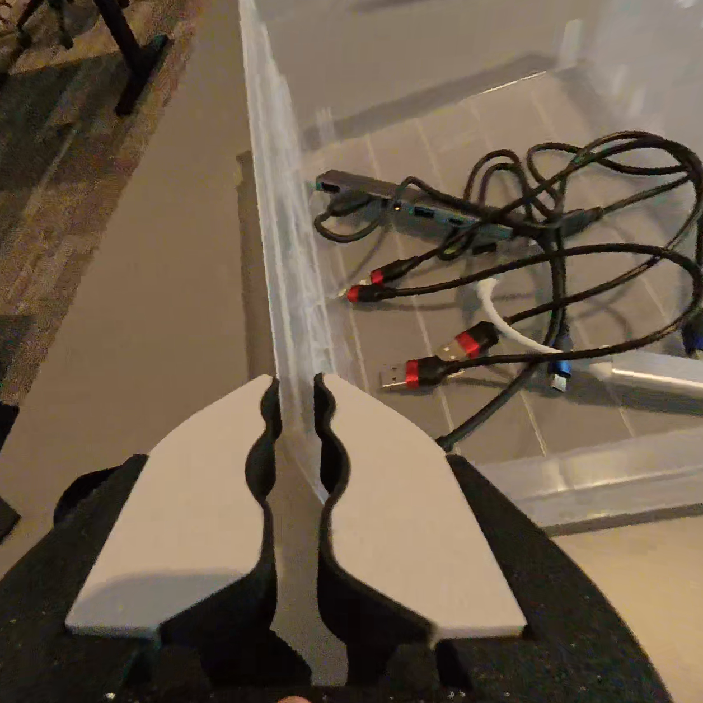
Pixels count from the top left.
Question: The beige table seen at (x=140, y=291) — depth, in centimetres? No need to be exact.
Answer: 30

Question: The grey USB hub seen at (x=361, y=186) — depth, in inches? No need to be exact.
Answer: 12

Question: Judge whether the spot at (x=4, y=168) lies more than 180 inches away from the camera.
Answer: No

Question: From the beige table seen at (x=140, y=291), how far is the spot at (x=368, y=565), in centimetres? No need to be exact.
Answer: 29

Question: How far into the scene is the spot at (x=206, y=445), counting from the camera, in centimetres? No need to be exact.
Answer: 9

